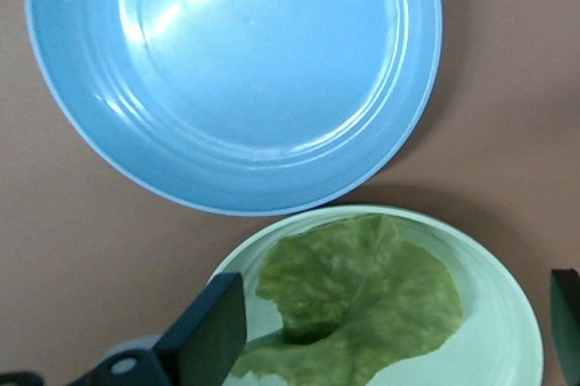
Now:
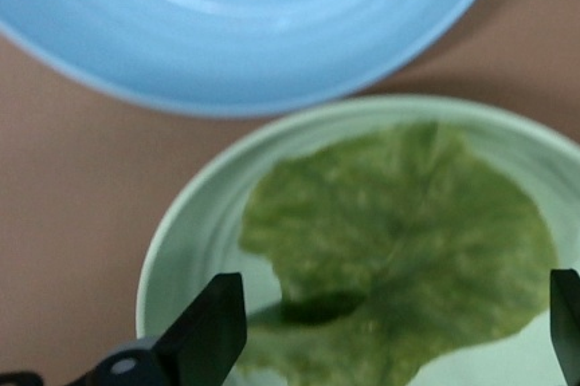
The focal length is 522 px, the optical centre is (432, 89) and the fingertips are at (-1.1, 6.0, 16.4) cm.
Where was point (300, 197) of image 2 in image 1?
[295, 260]
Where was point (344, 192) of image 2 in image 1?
[324, 257]
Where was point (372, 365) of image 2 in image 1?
[342, 370]
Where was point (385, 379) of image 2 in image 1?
[351, 380]
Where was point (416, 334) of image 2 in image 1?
[372, 349]
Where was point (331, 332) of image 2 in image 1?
[315, 348]
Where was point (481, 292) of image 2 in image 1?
[413, 321]
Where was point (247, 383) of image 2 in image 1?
out of view
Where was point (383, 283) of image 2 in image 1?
[349, 316]
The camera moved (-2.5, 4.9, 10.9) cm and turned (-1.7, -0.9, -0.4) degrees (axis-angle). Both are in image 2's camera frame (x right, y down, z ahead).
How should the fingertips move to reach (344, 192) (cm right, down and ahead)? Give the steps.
Same point in image 1: (324, 257)
Lens distortion: small
With the camera's turn undone = (324, 257) rotated by (1.7, 0.9, 0.4) degrees = (332, 239)
Parallax in y = 239 - 192 = 47 px
Pixels from centre = 239 - 89 = 150 px
Depth = (focal length * move down - pixels from centre * move ahead) / parallax = (522 * 4.9 - 150 * 10.9) / 47 = (2557.8 - 1635) / 47 = 922.8 / 47 = 19.6 cm
Right of the camera = (x - centre x) * depth / focal length = (344 - 432) * 19.6 / 522 = -3.3 cm
Down from the camera = (y - centre y) * depth / focal length = (192 - 89) * 19.6 / 522 = 3.9 cm
Offset = (right, down, depth) - fingertips = (-3.3, 3.9, 19.6) - (-1.1, 6.0, 16.4) = (-2.2, -2.1, 3.2) cm
If I closed now, would that point be between the fingertips? no
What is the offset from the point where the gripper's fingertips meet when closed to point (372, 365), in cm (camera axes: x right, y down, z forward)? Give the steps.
Same point in image 1: (342, 370)
Lens distortion: small
With the camera's turn undone = (342, 370) rotated by (1.7, 0.9, 0.4) degrees = (350, 349)
Parallax in x = 350 - 372 = -22 px
Pixels from centre = 350 - 432 = -82 px
Depth = (focal length * move right - pixels from centre * move ahead) / parallax = (522 * (-2.5) - (-82) * 10.9) / (-22) = (-1305 - (-893.8)) / (-22) = -411.2 / (-22) = 18.7 cm
Right of the camera = (x - centre x) * depth / focal length = (372 - 432) * 18.7 / 522 = -2.1 cm
Down from the camera = (y - centre y) * depth / focal length = (365 - 89) * 18.7 / 522 = 9.9 cm
Offset = (right, down, depth) - fingertips = (-2.1, 9.9, 18.7) - (-1.1, 6.0, 16.4) = (-1.0, 3.9, 2.3) cm
If I closed now, would that point be between the fingertips? no
